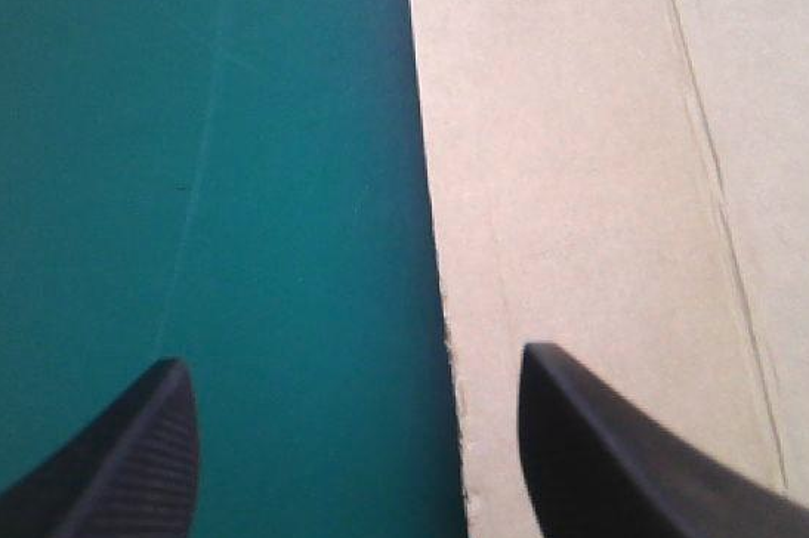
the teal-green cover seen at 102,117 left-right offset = 11.0 centimetres to the left
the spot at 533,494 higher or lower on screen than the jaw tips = lower
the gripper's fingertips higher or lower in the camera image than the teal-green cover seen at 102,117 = lower
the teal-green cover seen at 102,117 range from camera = 33.3 centimetres
